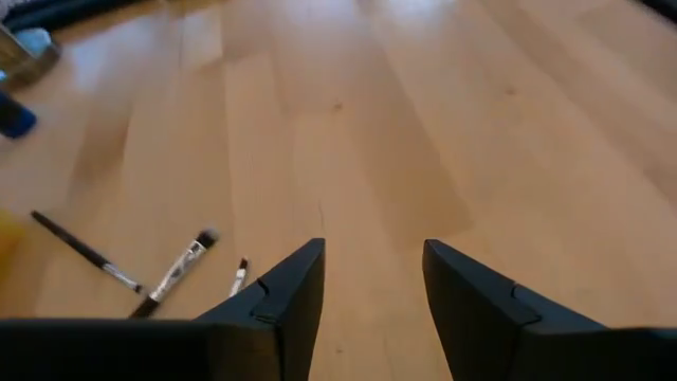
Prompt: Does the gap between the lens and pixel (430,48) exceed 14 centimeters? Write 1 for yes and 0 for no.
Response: 1

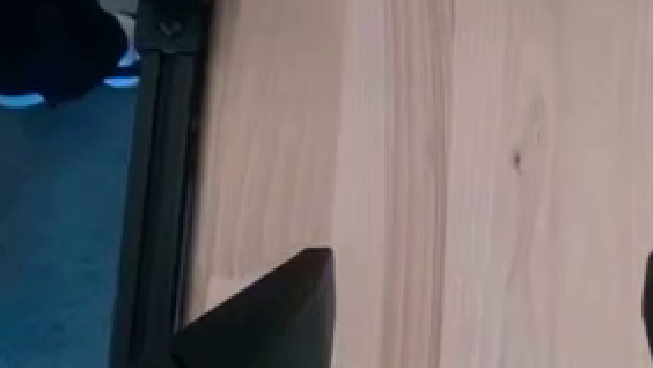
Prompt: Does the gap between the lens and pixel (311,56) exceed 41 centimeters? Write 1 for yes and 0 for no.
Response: 0

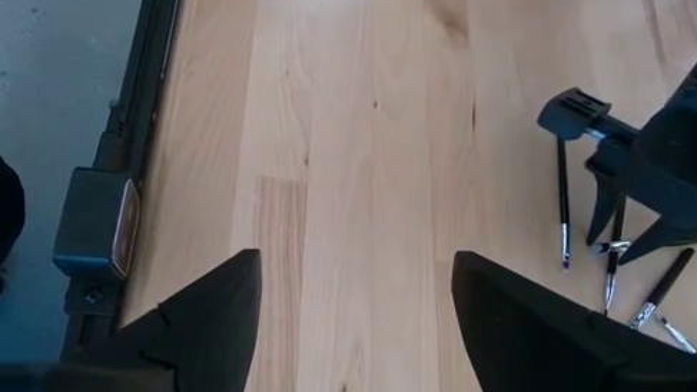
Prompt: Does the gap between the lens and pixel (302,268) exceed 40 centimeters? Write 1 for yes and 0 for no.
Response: 0

